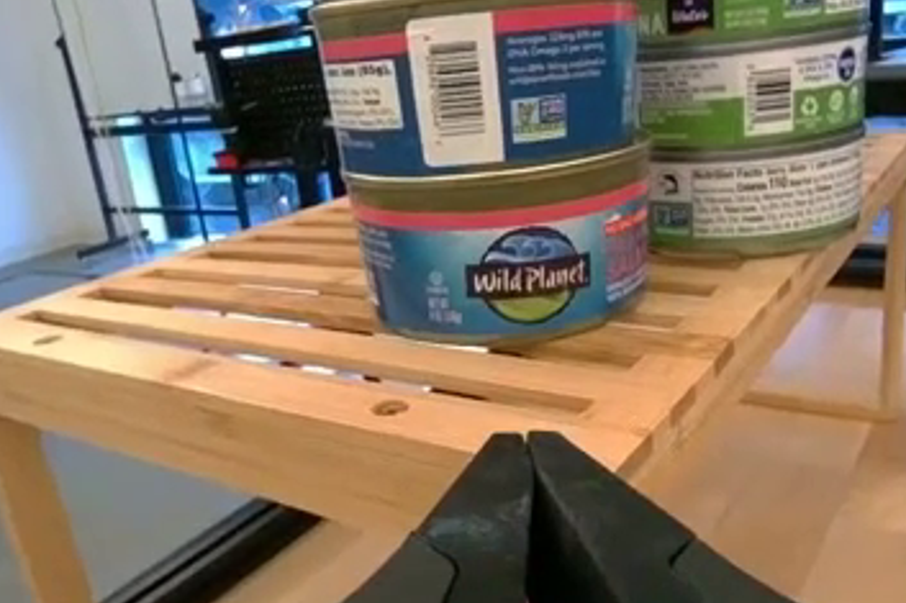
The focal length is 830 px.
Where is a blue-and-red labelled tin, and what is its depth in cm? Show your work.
Pixel: (478, 70)
Edge pixels: (329, 92), (635, 61)
Size in pixels = √((635 - 329)² + (92 - 61)²) = 308 px
Real size ≈ 7.6 cm
Depth = focal length · real size / size in pixels = 830 · 7.6 / 308 = 20.5 cm
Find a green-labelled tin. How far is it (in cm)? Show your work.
Pixel: (763, 96)
Edge pixels: (750, 43), (760, 148)
Size in pixels = √((760 - 750)² + (148 - 43)²) = 105 px
Real size ≈ 3.0 cm
Depth = focal length · real size / size in pixels = 830 · 3.0 / 105 = 23.7 cm
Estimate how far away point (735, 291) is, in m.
0.231
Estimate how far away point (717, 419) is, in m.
0.193
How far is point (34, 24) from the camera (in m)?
4.356
